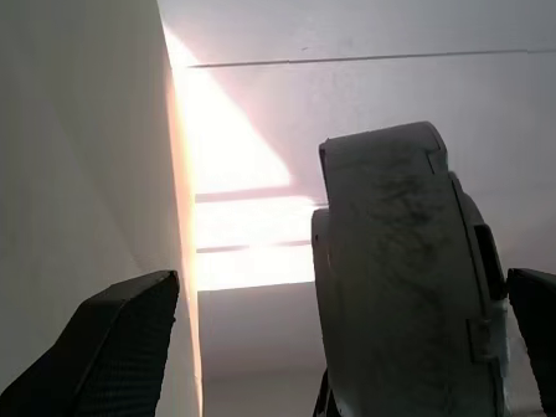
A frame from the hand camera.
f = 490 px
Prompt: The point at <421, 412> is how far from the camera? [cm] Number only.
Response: 9

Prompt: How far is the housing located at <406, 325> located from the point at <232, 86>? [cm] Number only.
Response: 70

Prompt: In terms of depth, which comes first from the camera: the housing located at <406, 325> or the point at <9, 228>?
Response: housing located at <406, 325>

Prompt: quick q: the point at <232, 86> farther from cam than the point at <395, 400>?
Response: yep

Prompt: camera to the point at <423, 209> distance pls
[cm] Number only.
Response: 10

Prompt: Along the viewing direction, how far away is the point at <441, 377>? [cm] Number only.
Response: 9

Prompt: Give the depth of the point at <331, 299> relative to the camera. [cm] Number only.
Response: 10

